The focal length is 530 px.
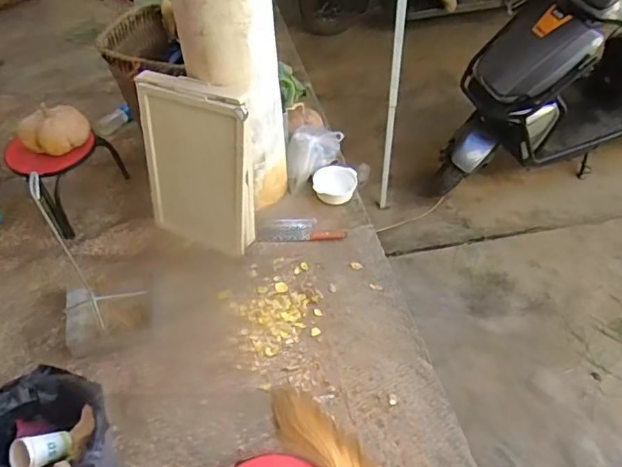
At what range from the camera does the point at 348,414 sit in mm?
1432

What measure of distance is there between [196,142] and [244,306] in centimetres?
52.0

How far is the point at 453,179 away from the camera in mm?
2518

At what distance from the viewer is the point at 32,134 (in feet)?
5.530

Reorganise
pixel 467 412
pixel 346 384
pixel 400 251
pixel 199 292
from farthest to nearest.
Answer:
pixel 400 251, pixel 467 412, pixel 199 292, pixel 346 384

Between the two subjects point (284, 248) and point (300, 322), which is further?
point (284, 248)

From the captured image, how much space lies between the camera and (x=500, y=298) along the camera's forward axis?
233.8cm

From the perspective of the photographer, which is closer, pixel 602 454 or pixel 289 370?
pixel 289 370

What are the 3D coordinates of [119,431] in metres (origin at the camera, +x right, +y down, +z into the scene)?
(-0.501, 0.517, 1.410)

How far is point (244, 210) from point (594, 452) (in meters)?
1.529

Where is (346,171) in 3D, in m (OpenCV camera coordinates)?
(0.133, -0.235, 2.007)

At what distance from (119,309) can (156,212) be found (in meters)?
0.350

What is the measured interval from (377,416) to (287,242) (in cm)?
66.4

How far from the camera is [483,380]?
213.0 centimetres

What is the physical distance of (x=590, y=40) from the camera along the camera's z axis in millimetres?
2142

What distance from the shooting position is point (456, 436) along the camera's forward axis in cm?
138.5

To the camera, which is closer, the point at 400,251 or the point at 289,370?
the point at 289,370

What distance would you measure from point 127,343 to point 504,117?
1.812 metres

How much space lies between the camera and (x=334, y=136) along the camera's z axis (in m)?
1.974

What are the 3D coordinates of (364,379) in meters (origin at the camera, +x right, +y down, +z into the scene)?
(0.151, 0.414, 1.511)

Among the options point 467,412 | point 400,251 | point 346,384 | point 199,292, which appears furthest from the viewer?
point 400,251

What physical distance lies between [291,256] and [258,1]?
31.42 inches

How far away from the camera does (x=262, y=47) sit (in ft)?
4.946
